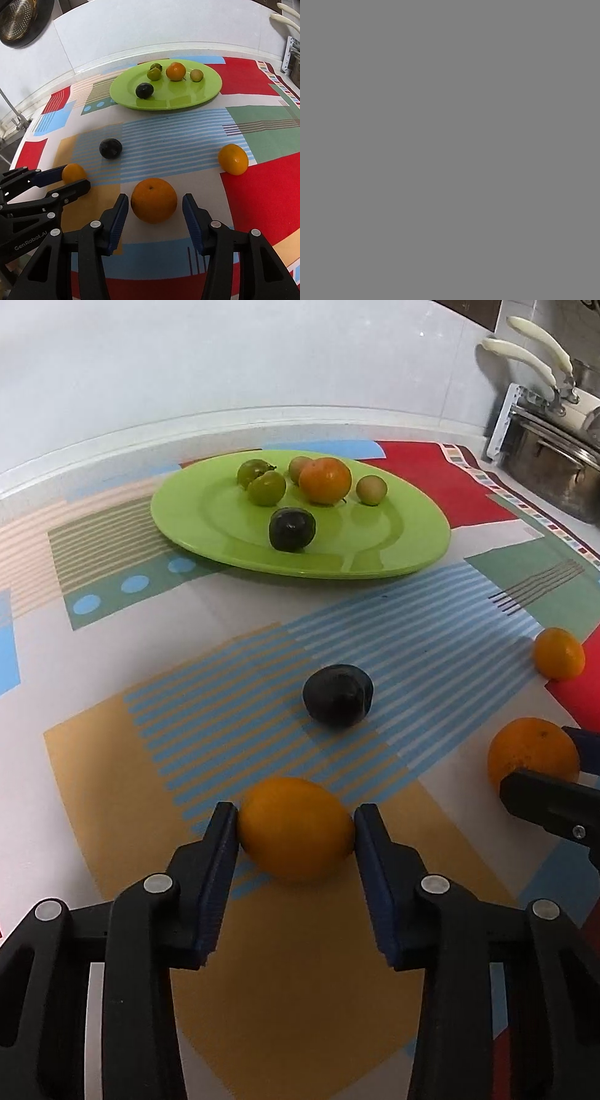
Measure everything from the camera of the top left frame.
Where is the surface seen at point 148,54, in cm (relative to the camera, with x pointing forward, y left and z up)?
(31.5, 0.5, 25.5)

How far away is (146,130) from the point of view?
198mm

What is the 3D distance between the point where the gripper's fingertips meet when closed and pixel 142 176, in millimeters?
37

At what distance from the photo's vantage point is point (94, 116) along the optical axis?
0.245m

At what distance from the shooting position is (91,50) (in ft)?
0.966

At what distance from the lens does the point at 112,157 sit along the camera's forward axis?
16.9 centimetres

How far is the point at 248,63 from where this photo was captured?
0.947 ft

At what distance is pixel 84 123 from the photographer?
0.783 ft

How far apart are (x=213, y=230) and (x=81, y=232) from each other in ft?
0.246

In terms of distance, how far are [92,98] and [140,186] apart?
10.22 inches

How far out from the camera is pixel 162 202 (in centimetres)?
10.5

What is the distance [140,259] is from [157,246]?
22mm

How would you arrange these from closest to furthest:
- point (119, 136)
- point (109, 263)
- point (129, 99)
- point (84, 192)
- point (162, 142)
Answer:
point (109, 263) → point (84, 192) → point (162, 142) → point (119, 136) → point (129, 99)

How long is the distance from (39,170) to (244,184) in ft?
0.800

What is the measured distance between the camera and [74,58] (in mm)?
301

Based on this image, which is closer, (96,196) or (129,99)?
(96,196)

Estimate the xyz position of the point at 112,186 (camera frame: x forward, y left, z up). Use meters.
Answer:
(0.156, 0.043, -0.042)

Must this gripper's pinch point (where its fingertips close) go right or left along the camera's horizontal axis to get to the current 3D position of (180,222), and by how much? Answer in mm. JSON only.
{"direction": "right", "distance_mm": 23}

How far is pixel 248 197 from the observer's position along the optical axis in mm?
118

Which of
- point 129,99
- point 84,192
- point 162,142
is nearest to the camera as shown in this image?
point 84,192

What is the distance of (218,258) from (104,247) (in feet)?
0.187

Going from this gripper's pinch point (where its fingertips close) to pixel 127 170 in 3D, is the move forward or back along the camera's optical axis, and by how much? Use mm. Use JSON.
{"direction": "forward", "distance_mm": 39}

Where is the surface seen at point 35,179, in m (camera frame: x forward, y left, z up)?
(0.124, 0.136, -0.032)

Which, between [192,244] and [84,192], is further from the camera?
[84,192]

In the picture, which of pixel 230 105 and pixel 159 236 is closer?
pixel 159 236

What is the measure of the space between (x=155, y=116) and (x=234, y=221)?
0.175 m

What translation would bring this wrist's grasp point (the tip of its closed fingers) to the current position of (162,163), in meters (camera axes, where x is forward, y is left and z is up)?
(0.036, -0.008, 0.029)
